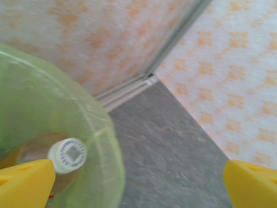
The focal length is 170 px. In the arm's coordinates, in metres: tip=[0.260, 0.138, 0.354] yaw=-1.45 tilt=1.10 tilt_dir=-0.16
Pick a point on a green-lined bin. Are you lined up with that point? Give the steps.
Green-lined bin: at (102, 134)
Going straight down, the gripper lands at: (100, 184)
Gap right in the image ≈ -0.006 m
Gap up in the image ≈ 0.043 m
Image right, in the arm's axes = (cos(yaw), sin(yaw)) = (cos(-1.45), sin(-1.45)) = (0.121, -0.993)
Image up, in the arm's axes = (-sin(yaw), cos(yaw)) = (0.993, 0.121)
Move = gap right × image right + gap up × image up = -0.006 × (0.121, -0.993) + 0.043 × (0.993, 0.121) = (0.042, 0.011) m
Target = tip + move = (0.260, 0.138) + (0.042, 0.011) = (0.302, 0.149) m
Length of the move = √(0.042² + 0.011²) = 0.043 m
Lined up (within 0.02 m)? 0.043 ≥ 0.02, so no
